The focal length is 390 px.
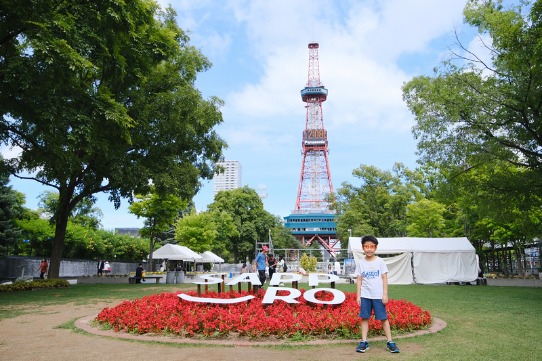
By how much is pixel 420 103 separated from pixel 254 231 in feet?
130

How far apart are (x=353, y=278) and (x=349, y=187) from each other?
52.8ft

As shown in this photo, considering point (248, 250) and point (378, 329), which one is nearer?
point (378, 329)

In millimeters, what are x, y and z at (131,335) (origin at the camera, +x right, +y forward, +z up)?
(-2384, 6625, -2656)

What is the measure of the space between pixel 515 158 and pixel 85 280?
22.1 meters

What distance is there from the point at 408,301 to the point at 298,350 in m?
7.94

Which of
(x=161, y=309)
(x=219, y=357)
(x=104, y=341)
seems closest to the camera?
(x=219, y=357)

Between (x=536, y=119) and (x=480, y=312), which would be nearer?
(x=480, y=312)

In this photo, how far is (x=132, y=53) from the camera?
48.7 ft

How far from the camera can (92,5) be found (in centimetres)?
1204

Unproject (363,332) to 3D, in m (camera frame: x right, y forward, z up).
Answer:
(1.33, 5.55, -2.18)

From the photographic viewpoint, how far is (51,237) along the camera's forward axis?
101 ft

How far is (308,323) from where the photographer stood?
21.8 feet

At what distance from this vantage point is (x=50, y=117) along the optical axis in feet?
34.7

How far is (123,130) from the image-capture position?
12523 mm

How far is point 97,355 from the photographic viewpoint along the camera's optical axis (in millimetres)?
5238

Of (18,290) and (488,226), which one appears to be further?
(488,226)

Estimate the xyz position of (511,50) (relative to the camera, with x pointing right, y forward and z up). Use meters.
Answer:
(7.68, 12.34, 4.15)

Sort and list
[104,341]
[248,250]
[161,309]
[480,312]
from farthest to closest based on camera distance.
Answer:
[248,250]
[480,312]
[161,309]
[104,341]

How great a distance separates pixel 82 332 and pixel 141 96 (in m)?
11.8

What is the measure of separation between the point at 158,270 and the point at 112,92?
105 ft

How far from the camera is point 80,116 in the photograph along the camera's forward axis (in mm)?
11500

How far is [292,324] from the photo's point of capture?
21.5 feet
